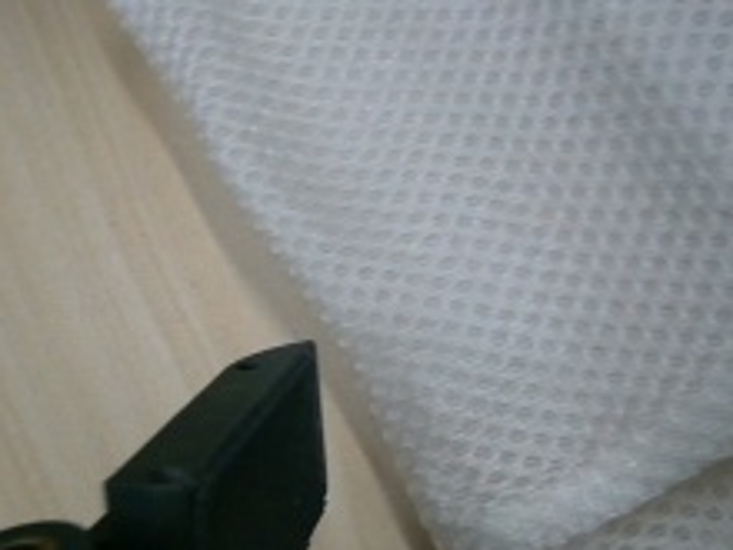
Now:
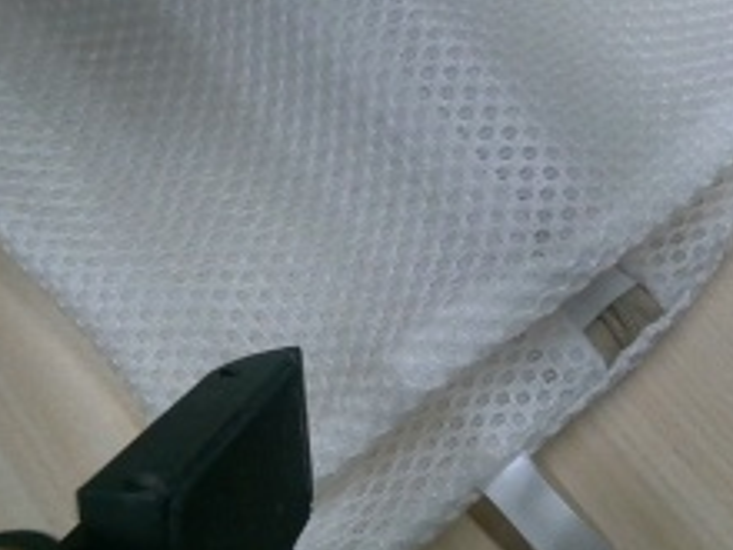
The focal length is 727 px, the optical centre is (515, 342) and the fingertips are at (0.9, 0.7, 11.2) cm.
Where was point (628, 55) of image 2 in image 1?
out of view
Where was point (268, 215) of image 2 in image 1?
[541, 227]
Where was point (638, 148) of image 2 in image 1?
out of view
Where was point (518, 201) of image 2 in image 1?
out of view
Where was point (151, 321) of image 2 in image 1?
[404, 329]
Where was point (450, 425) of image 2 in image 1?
[712, 493]
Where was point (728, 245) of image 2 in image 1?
out of view
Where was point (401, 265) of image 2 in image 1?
[697, 310]
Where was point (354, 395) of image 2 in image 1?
[623, 448]
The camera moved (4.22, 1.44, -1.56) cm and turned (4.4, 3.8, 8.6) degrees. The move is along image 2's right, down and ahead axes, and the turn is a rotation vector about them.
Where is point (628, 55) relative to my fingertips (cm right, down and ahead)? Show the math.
In image 1: out of view, so can't triangulate
Depth ≈ 15.5 cm
Right of the camera = (x − centre x) × depth ÷ focal length = (628 − 515) × 15.5 ÷ 727 = 2.4 cm
Down from the camera = (y − centre y) × depth ÷ focal length = (55 − 342) × 15.5 ÷ 727 = -6.1 cm
Offset = (right, down, depth) − fingertips = (2.4, -6.1, 15.5) − (0.9, 0.7, 11.2) = (1.5, -6.8, 4.3) cm
Would the fingertips close on that exact spot? no
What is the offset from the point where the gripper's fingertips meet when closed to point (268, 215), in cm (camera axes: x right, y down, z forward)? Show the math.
In image 1: (541, 227)
Lens distortion: small
With the camera's turn undone = (541, 227) rotated by (-4.4, -3.8, -8.6) degrees = (480, 284)
Shift in x = 480 − 268 = 212 px
Pixels from centre = 480 − 515 = -35 px
Depth = (focal length × move right − pixels from centre × move ahead) ÷ shift = (727 × 4.22 − (-35) × (-1.56)) ÷ 212 = (3067.94 − 54.6) ÷ 212 = 3013.34 ÷ 212 = 14.2 cm
Right of the camera = (x − centre x) × depth ÷ focal length = (268 − 515) × 14.2 ÷ 727 = -4.8 cm
Down from the camera = (y − centre y) × depth ÷ focal length = (215 − 342) × 14.2 ÷ 727 = -2.5 cm
Offset = (right, down, depth) − fingertips = (-4.8, -2.5, 14.2) − (0.9, 0.7, 11.2) = (-5.7, -3.2, 3.0) cm
Would the fingertips close on that exact spot? no
